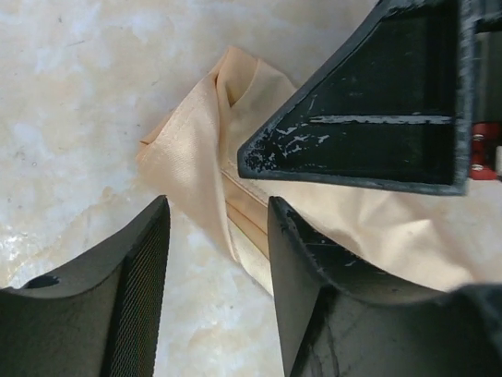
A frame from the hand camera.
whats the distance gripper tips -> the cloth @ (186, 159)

Something like 52 millimeters.

